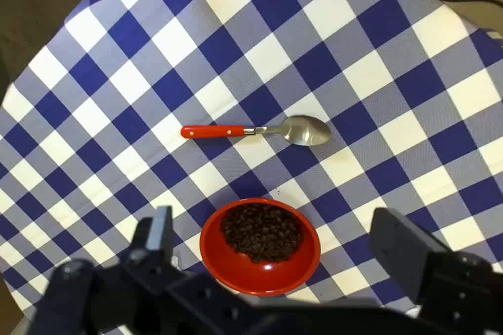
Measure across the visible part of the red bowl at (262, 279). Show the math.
Actual size: about 16.5 cm
Edge pixels: (200, 235), (319, 257)
Size in pixels = sqrt((319 - 200)^2 + (257 - 235)^2) = 121 px
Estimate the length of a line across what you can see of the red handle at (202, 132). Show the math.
Actual size: about 8.4 cm
Edge pixels: (180, 132), (243, 132)
Size in pixels = 243 - 180 = 63 px
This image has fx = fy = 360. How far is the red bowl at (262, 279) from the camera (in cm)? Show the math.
Depth = focal length * actual size / size in pixels = 360 * 16.5 / 121 = 49.1 cm
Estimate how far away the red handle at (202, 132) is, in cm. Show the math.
Depth = focal length * actual size / size in pixels = 360 * 8.4 / 63 = 48.0 cm
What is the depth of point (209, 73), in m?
0.456
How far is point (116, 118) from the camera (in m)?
0.507
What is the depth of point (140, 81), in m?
0.477
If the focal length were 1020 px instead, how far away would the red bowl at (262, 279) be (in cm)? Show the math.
Depth = focal length * actual size / size in pixels = 1020 * 16.5 / 121 = 139.1 cm
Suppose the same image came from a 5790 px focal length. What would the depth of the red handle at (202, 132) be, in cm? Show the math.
Depth = focal length * actual size / size in pixels = 5790 * 8.4 / 63 = 772.0 cm
